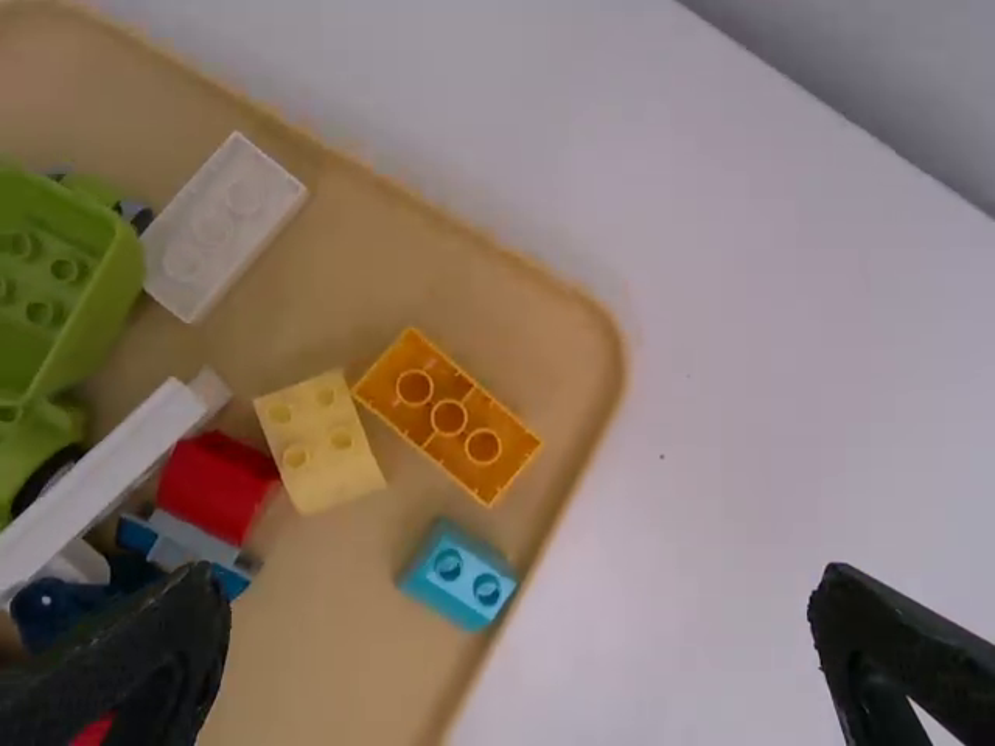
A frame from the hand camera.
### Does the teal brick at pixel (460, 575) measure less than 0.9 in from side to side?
no

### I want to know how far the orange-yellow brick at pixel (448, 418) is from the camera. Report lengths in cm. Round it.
22 cm

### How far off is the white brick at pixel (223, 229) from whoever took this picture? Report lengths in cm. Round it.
22 cm

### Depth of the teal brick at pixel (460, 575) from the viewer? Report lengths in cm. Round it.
21 cm

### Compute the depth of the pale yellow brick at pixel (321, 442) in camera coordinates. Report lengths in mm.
213 mm

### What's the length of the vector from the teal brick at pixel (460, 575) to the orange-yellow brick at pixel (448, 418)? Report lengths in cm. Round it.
5 cm

